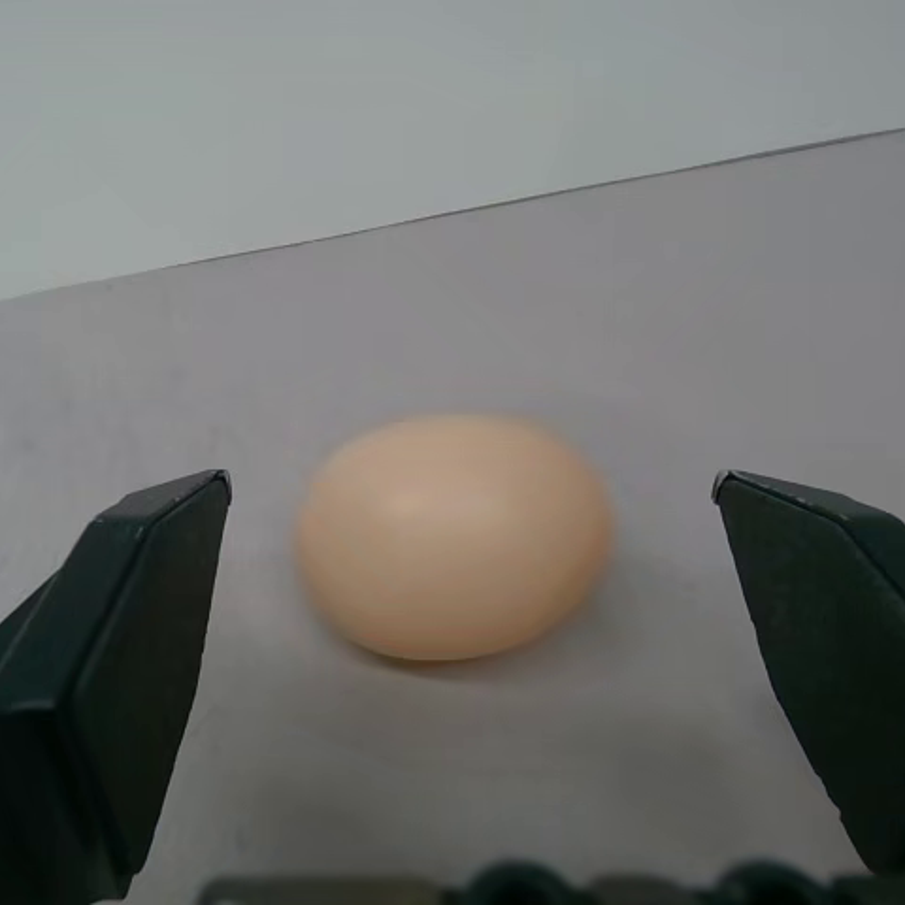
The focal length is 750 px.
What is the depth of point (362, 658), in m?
0.117
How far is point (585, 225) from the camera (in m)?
0.200
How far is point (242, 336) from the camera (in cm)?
16.9
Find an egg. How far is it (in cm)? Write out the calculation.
Location: (455, 532)
Edge pixels: (296, 537), (613, 537)
Span in pixels = 613 − 296 = 317 px
Actual span ≈ 5.4 cm
Distance from the camera = focal length × actual span ÷ span in pixels = 750 × 5.4 ÷ 317 = 12.8 cm
